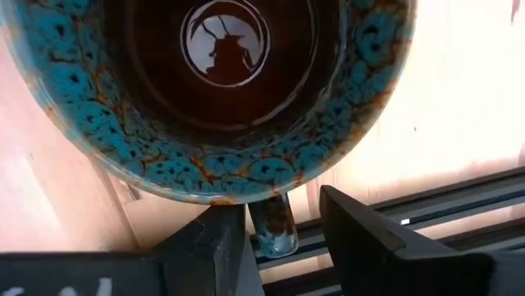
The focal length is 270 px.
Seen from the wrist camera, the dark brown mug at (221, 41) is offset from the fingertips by 34 millimetres left.
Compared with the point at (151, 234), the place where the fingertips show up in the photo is higher.
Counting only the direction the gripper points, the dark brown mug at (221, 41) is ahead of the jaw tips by 75 millimetres.
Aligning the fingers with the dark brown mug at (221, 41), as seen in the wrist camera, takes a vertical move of 60 millimetres up.
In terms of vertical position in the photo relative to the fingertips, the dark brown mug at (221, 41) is further up.
